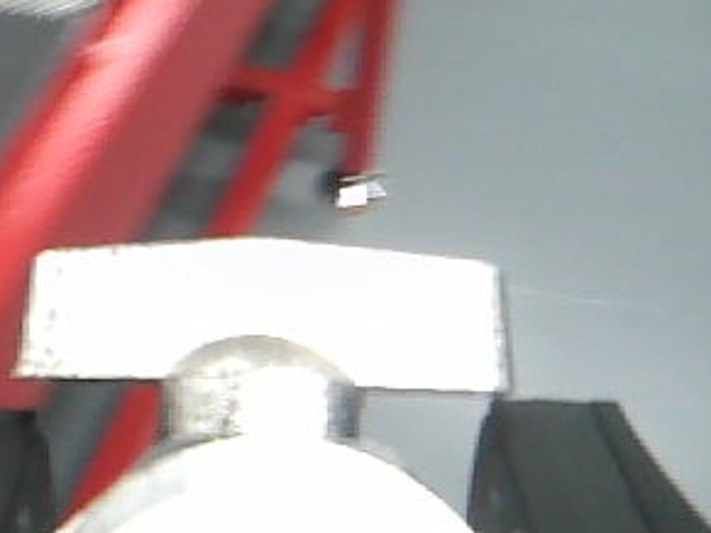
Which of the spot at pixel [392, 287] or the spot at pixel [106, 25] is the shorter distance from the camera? the spot at pixel [392, 287]
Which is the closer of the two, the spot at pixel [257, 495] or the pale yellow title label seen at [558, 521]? not found
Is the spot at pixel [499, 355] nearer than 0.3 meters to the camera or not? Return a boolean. true
